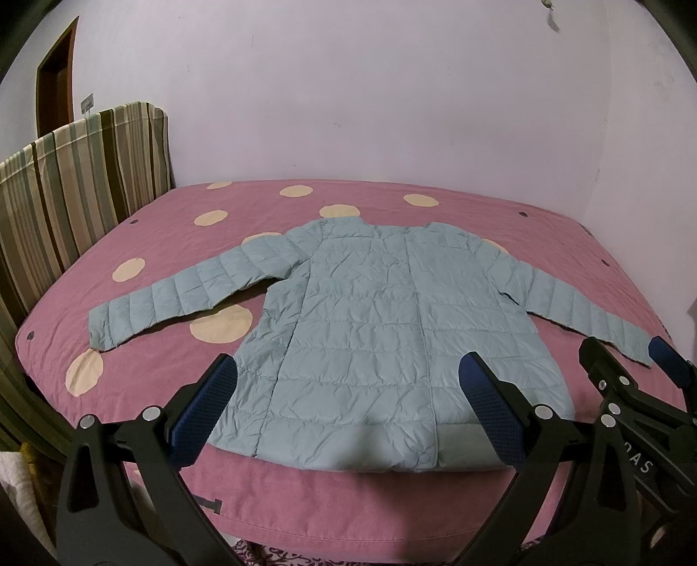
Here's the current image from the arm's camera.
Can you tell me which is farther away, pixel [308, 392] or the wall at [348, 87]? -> the wall at [348, 87]
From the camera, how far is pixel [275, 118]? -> The depth is 82.3 cm.
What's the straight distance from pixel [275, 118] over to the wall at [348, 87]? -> Around 29.2 cm.
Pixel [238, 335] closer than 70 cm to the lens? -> Yes.
